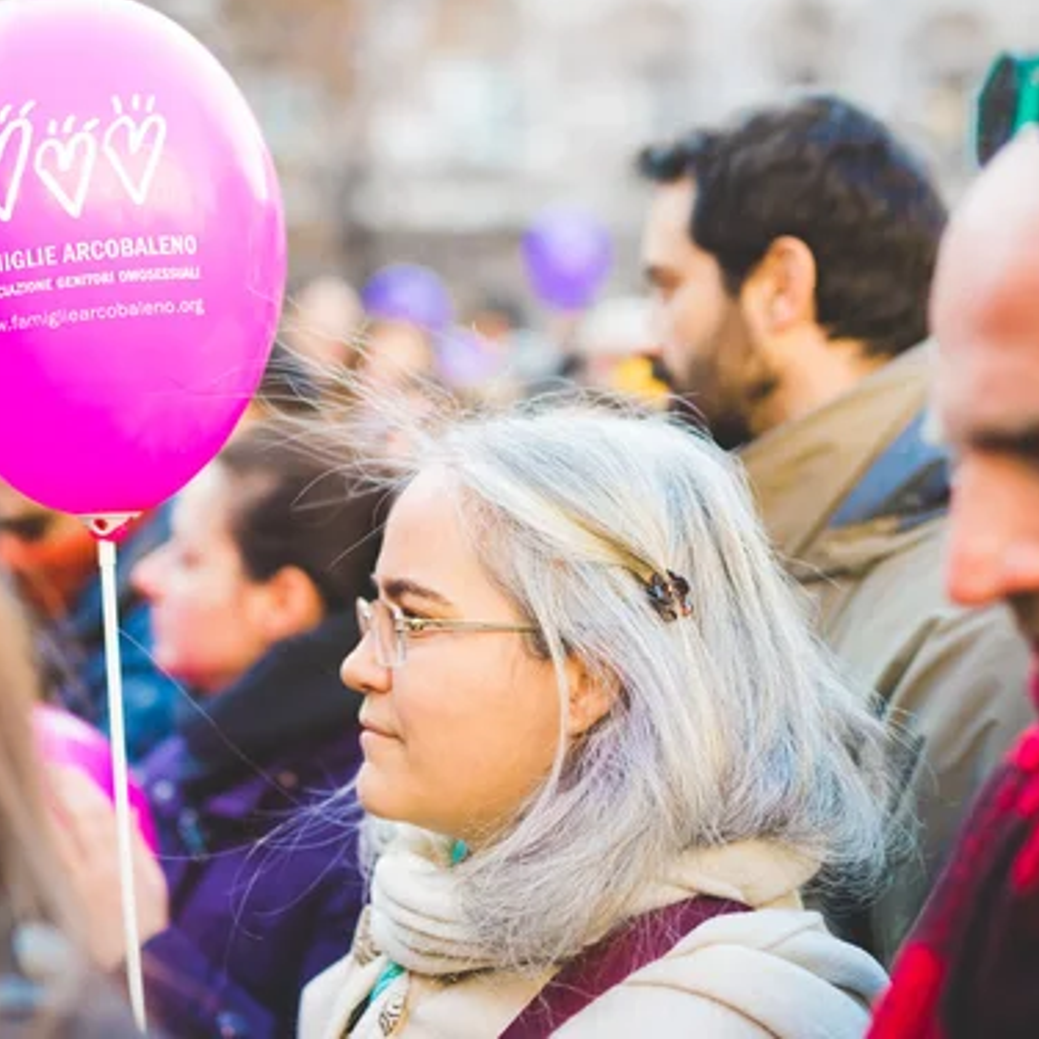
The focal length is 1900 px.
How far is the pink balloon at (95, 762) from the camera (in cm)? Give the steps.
Endpoints: (38, 705), (157, 853)
True size ≈ 29.9 cm
Size in the image = √((157 − 38)² + (853 − 705)²) = 190 px
Distance from the camera = focal length × true size ÷ size in the image = 1900 × 29.9 ÷ 190 = 299.0 cm
